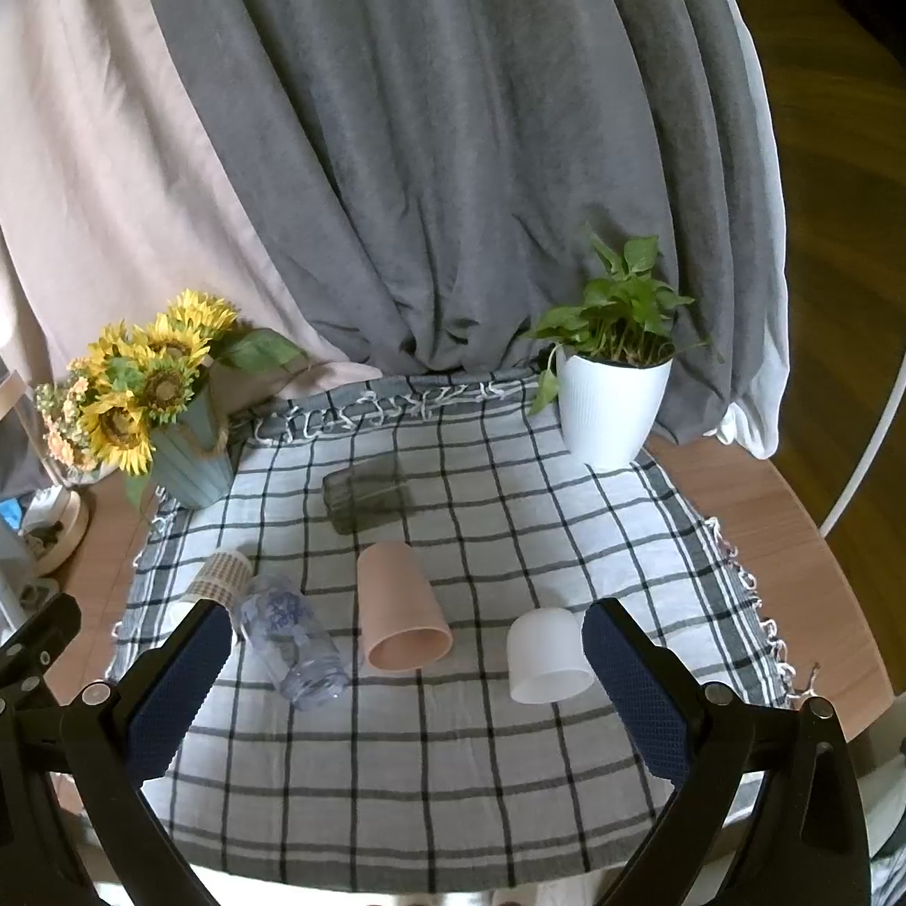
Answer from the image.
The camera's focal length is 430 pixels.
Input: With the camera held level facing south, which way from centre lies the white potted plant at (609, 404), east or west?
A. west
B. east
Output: A
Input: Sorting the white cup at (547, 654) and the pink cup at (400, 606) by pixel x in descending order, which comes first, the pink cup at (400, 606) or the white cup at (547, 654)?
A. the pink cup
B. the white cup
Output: B
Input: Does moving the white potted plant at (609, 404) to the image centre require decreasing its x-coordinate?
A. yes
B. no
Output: A
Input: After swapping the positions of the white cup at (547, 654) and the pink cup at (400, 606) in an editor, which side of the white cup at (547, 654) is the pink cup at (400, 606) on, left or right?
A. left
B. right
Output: B
